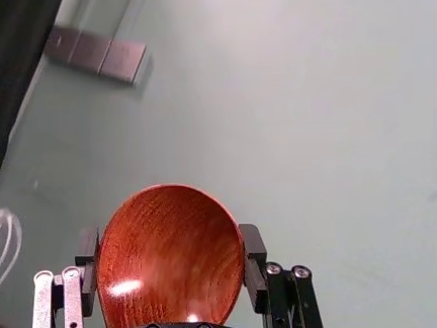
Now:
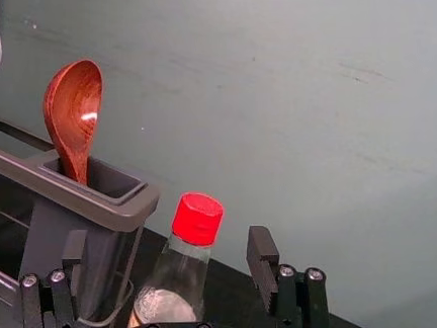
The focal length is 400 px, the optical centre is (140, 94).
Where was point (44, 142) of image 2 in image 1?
out of view
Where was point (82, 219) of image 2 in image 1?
out of view
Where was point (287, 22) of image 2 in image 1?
[290, 215]
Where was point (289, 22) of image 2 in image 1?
[292, 215]
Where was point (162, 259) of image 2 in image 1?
out of view
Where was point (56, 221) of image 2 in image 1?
out of view
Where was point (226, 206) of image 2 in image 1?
out of view
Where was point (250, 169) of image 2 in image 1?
out of view
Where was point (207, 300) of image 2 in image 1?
out of view
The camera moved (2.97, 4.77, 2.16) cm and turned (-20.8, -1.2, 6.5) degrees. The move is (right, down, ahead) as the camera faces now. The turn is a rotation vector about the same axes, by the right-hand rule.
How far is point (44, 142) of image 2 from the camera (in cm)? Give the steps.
Same point in image 1: out of view, so can't triangulate
Depth by eye ≈ 31.6 cm
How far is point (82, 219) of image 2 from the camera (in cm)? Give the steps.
Same point in image 1: out of view, so can't triangulate
Depth by eye ≈ 25.6 cm
